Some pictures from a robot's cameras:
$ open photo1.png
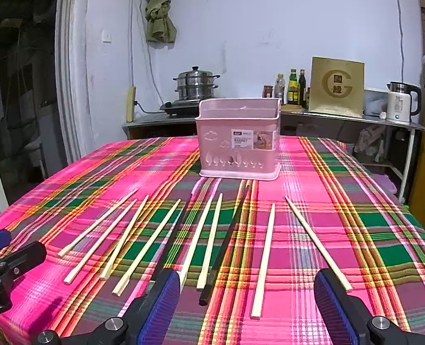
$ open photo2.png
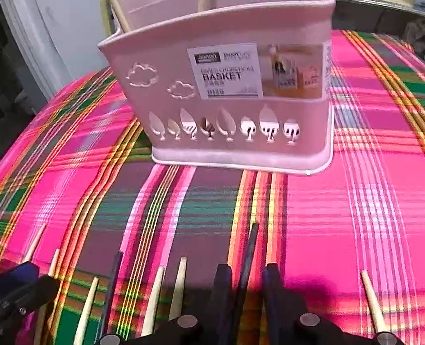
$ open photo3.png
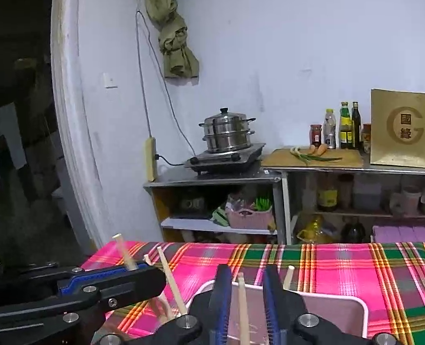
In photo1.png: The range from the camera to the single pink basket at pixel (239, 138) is 43 centimetres.
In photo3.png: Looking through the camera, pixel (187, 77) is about 158 centimetres away.
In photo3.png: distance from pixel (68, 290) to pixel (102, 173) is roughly 111 centimetres
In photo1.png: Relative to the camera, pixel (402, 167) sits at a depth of 126 centimetres.
